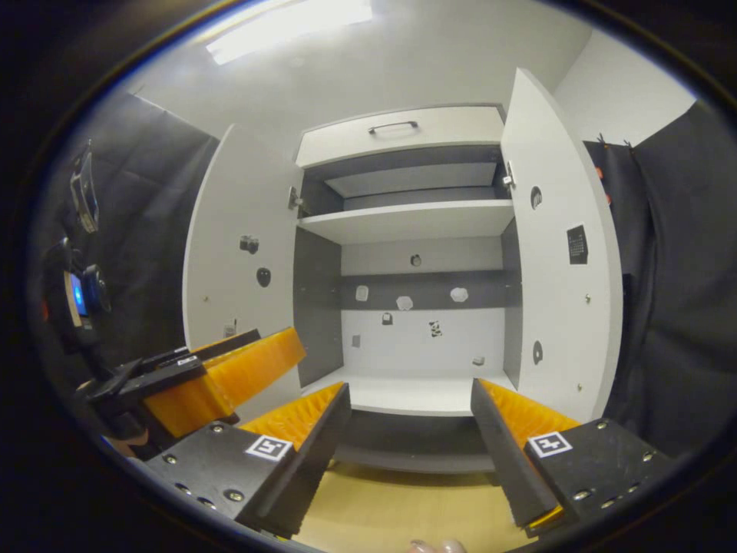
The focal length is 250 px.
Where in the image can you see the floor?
[408, 507]

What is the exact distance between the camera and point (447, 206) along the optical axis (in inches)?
17.23

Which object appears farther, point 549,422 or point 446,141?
point 446,141

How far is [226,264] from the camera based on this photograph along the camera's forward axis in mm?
374

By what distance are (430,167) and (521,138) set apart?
1.014 feet

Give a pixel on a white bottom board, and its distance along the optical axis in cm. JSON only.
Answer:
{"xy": [408, 395], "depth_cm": 48.4}

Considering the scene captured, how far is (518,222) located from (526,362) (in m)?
0.284

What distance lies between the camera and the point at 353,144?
0.505 meters

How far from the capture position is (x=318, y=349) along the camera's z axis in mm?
644

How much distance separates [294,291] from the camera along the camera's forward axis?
0.573 meters

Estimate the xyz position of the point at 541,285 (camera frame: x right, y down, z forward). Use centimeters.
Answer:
(23.7, 1.3, 27.8)

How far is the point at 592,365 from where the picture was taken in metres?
0.129

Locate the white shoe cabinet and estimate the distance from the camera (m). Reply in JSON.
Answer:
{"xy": [408, 219], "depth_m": 0.528}

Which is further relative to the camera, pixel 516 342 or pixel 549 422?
pixel 516 342

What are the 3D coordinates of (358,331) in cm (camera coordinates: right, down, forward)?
(-3.4, 19.9, 77.2)

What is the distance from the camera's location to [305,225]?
23.06 inches

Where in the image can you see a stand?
[74,292]

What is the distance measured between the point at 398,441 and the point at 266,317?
0.490 m

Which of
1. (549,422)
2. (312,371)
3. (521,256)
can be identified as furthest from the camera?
(312,371)

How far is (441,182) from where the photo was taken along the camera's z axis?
65.0 centimetres

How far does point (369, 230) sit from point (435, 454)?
67.9 cm

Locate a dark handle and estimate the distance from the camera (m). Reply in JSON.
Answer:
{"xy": [392, 127], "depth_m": 0.479}
